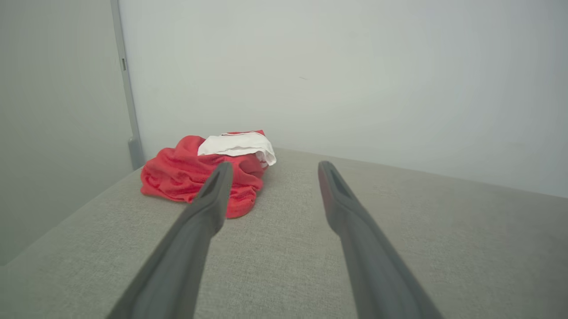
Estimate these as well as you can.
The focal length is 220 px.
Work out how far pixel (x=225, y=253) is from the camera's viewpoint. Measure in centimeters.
Estimated at 25.0 centimeters.
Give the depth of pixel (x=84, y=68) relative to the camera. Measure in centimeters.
I'd say 58.0 centimeters.
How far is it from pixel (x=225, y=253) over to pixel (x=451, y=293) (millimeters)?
Roughly 254 millimeters in a straight line.
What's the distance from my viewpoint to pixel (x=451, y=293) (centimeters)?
Depth: 22.4 centimeters.
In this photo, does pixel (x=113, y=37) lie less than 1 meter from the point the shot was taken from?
yes
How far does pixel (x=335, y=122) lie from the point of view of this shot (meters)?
Maybe 0.659 meters.
